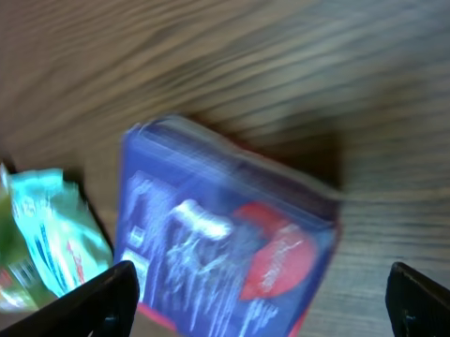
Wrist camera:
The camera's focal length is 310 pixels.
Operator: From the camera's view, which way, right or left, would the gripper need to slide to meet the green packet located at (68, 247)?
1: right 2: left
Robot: 2
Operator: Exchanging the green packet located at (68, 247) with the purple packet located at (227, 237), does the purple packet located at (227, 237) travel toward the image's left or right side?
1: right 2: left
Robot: 2
